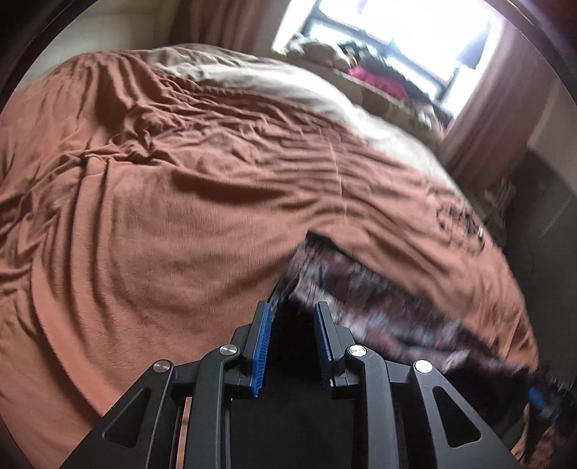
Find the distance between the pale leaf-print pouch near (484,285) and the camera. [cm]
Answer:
Pale leaf-print pouch not found
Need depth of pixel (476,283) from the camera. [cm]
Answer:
32.2
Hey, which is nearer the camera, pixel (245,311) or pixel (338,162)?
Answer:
pixel (245,311)
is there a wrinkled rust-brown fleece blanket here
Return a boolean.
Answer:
True
